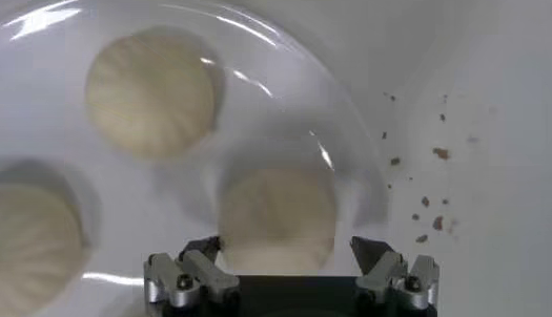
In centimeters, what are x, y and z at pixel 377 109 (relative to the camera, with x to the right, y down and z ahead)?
(8.1, -3.9, 27.8)

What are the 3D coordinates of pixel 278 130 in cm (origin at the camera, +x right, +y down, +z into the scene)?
(0.1, -2.0, 25.4)

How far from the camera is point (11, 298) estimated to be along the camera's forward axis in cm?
18.2

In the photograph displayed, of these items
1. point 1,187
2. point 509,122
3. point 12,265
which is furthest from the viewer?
point 509,122

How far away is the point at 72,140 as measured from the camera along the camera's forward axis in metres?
0.230

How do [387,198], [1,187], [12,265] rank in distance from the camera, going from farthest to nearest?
[387,198] > [1,187] > [12,265]

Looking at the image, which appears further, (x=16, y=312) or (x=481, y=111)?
(x=481, y=111)

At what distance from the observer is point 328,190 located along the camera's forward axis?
0.844ft

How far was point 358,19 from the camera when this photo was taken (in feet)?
0.929

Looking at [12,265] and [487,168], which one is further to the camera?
[487,168]

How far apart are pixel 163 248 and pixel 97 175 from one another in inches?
2.61

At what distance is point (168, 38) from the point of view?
0.233 meters

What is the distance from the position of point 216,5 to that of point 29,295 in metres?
0.208

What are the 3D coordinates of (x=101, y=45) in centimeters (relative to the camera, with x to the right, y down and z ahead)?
(-11.5, -7.4, 22.8)

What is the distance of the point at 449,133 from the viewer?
28.7 centimetres

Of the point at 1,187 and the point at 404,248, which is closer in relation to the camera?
the point at 1,187

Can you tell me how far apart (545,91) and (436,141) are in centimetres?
11.8

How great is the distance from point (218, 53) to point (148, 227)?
0.129 meters

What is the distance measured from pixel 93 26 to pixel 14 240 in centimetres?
13.8

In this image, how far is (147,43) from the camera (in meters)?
0.222

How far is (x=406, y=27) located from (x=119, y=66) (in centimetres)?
22.4

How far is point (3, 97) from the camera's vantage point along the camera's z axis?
0.216 meters

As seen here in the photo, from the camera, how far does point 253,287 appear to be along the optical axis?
0.513ft
